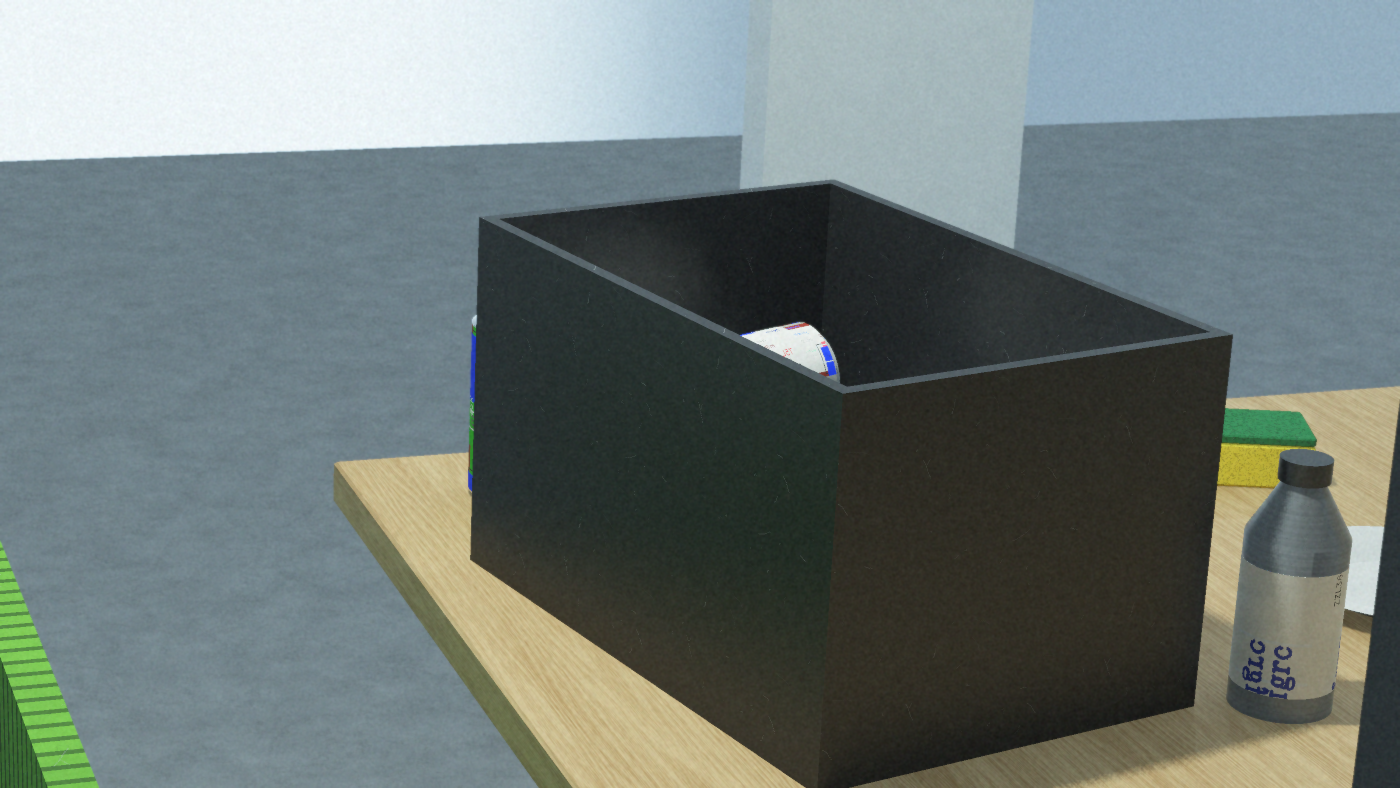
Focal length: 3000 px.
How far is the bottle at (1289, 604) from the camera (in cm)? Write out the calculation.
Real size ≈ 15.5 cm
Opposite edges: (1276, 722), (1308, 449)
Size in the image = √((1308 - 1276)² + (722 - 449)²) = 275 px
Distance = focal length × real size / size in the image = 3000 × 15.5 / 275 = 169.1 cm
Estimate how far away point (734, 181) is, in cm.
637.9
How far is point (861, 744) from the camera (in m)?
1.572
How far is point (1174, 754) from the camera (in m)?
1.636
